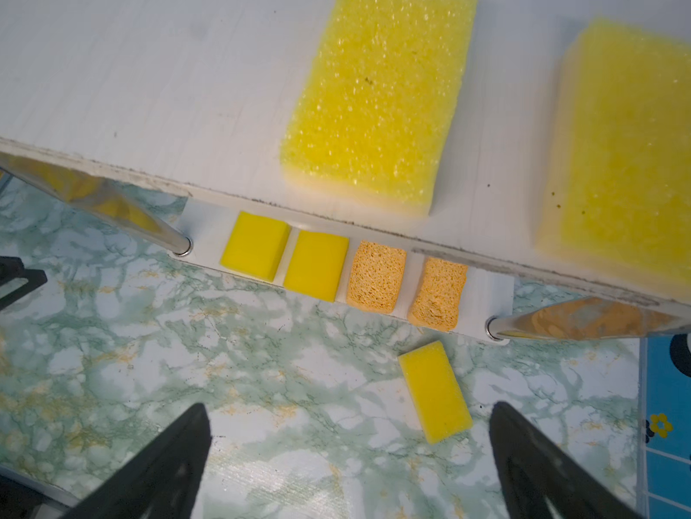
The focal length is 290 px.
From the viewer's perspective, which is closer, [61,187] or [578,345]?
[61,187]

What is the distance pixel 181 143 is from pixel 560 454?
181mm

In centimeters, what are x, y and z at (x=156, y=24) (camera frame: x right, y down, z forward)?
(-10.7, -12.5, 16.3)

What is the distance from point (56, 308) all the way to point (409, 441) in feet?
1.900

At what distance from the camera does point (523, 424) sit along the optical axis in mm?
83

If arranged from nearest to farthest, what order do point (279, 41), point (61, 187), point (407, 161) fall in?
point (407, 161)
point (279, 41)
point (61, 187)

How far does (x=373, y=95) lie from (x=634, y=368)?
0.584 metres

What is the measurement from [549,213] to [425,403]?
14.06 inches

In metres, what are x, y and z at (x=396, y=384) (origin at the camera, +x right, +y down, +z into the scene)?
(0.078, 0.176, 0.441)

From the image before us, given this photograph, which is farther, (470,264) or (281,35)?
(281,35)

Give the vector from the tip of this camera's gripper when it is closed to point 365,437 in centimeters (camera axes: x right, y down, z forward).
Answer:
(2.9, 19.1, 32.7)

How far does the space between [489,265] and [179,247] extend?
0.405 m

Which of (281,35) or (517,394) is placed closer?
(281,35)

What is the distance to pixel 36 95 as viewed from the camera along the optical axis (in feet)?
0.491

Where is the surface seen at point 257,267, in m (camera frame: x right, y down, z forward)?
(-0.115, 0.009, 0.388)

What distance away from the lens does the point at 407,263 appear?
0.422m

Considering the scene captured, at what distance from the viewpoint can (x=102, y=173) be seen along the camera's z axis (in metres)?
0.149

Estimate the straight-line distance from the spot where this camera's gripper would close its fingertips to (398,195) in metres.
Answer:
0.077

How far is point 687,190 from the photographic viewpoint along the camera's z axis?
0.115 m

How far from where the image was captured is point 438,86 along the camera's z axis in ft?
0.411

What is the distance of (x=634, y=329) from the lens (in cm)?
20.3

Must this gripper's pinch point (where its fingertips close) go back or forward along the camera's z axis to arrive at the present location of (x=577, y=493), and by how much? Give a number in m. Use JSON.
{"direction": "back", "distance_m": 0.034}

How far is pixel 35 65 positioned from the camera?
6.08 inches

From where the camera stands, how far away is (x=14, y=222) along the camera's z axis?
0.505 meters

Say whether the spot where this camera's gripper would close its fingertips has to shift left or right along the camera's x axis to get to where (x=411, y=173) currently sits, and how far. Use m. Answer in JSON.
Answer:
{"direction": "right", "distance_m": 0.026}

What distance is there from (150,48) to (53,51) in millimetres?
51

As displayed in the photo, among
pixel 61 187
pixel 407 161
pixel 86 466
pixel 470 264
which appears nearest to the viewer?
pixel 407 161
